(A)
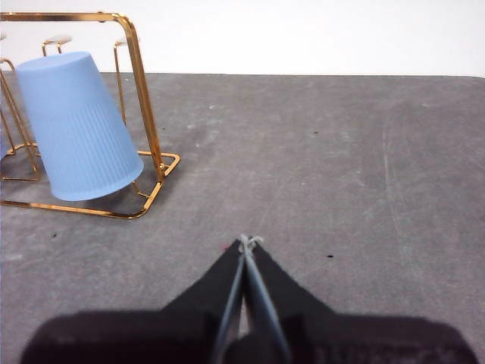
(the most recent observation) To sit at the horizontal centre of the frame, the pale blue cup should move right.
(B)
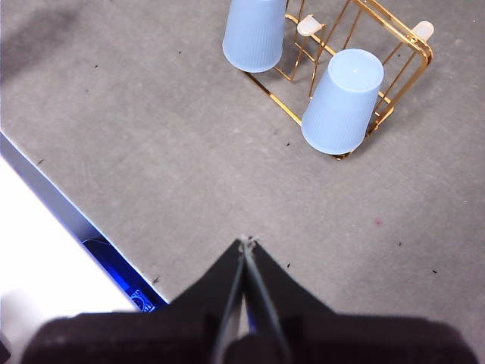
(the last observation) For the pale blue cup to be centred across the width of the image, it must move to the left.
